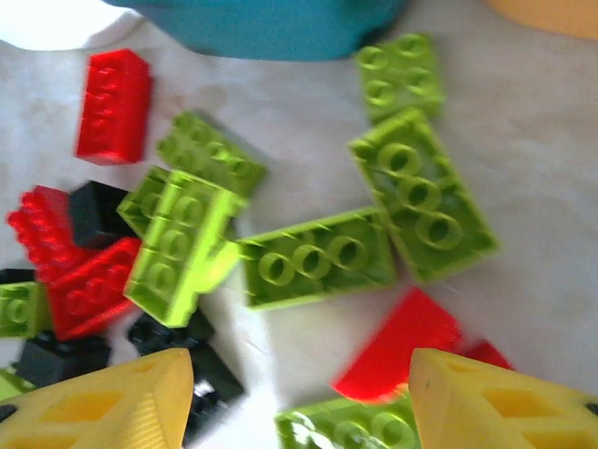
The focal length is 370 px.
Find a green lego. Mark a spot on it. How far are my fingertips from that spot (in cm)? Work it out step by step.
Where the fingertips would meet: at (301, 367), depth ≈ 9.3 cm
Green lego: at (439, 231), depth ≈ 13.9 cm
Ahead = object depth - fingertip depth = 13.9 - 9.3 = 4.6 cm
Right of the fingertips ≈ 5.3 cm
Down from the fingertips ≈ -3.4 cm
Straight-line distance = √(ahead² + right² + down²) = √(4.6² + 5.3² + (-3.4)²) = 7.8 cm
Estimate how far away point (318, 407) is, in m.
0.152
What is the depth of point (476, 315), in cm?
14.8
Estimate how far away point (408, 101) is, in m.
0.149
